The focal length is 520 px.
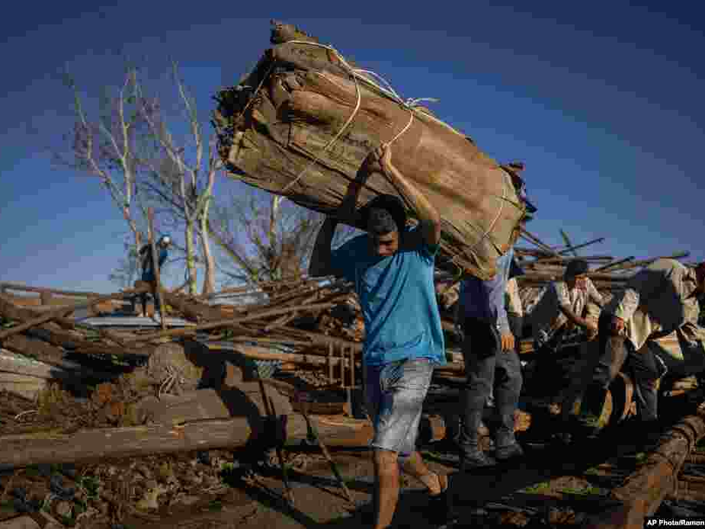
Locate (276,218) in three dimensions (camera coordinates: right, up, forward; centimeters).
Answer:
(-330, 200, 2287)

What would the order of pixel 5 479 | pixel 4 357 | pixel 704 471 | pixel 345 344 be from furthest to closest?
pixel 345 344
pixel 4 357
pixel 704 471
pixel 5 479

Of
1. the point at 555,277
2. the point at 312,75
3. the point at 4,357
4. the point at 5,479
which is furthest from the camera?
the point at 555,277

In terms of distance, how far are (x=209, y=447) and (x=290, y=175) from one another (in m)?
2.11

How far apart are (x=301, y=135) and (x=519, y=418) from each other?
410 centimetres

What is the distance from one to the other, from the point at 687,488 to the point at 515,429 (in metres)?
1.94

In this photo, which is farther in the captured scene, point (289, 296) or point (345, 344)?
point (289, 296)

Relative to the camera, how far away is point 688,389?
20.8 feet

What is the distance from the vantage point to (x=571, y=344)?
7282mm

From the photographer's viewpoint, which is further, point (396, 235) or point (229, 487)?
point (229, 487)

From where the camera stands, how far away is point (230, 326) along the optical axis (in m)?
8.17

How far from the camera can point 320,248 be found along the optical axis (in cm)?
339

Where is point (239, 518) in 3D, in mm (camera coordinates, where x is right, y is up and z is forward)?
(-744, -1679, 3490)

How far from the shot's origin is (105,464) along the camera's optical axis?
12.7 feet

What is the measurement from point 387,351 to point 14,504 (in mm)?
2430

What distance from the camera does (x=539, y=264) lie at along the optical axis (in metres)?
9.53

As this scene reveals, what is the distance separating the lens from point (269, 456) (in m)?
4.68

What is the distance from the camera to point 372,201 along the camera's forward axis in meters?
3.15

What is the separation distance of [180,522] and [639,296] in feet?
14.9

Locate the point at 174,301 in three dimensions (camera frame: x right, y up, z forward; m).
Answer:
(-3.10, -0.65, 9.27)

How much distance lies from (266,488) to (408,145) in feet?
9.23

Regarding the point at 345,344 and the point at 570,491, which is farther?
the point at 345,344

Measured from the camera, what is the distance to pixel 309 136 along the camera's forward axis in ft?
9.84
